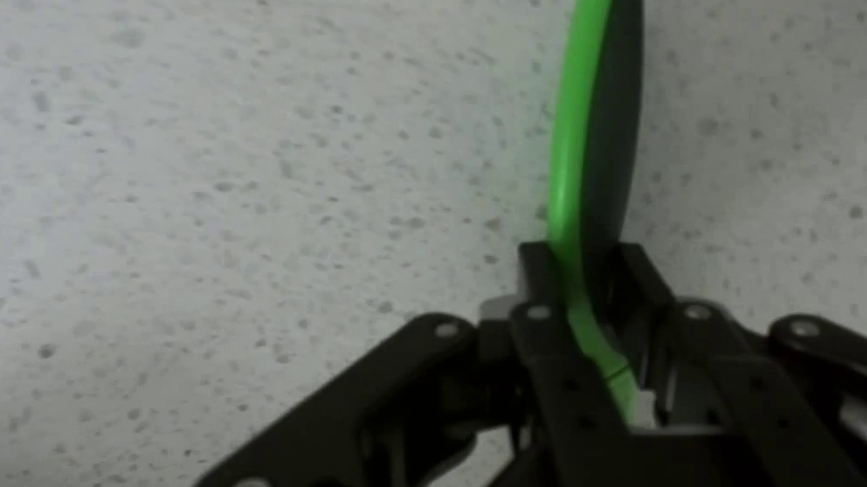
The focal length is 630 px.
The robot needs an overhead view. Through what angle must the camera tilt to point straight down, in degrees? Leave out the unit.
13
